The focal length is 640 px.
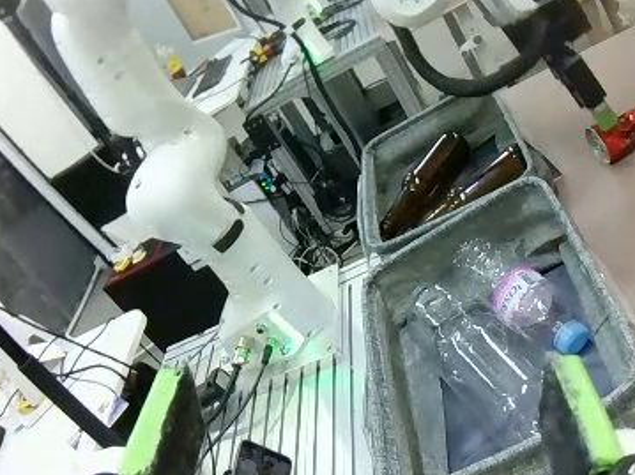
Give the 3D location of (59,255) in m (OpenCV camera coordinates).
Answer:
(-1.749, 0.129, 4.126)

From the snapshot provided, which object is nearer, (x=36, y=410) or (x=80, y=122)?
(x=36, y=410)

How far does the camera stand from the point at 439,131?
940mm

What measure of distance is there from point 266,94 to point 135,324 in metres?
1.176

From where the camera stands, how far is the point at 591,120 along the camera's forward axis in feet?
2.702

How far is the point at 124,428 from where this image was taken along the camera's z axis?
1014mm

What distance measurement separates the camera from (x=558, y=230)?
0.631m

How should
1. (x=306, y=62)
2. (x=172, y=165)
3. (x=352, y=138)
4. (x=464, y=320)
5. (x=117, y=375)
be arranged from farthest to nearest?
(x=352, y=138), (x=306, y=62), (x=117, y=375), (x=172, y=165), (x=464, y=320)

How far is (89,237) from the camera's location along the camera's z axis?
4068mm

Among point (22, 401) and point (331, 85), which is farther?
point (331, 85)

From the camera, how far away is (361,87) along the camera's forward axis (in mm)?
2619

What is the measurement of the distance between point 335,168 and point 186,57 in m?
1.324

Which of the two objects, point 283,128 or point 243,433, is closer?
point 243,433

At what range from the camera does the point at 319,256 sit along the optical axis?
2436 mm

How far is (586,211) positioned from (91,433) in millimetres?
613

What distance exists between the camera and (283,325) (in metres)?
1.009

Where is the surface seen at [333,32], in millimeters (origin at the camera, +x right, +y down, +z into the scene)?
(56, -775, 2352)

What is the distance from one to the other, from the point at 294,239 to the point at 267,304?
1505 millimetres

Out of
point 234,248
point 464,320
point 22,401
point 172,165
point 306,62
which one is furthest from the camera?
point 306,62

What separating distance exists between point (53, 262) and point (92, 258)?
1.076ft

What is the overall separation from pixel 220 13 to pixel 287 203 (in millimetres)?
1175

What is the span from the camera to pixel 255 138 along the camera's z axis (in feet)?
7.702

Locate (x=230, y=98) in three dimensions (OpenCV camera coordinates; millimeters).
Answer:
(-300, -477, 2161)
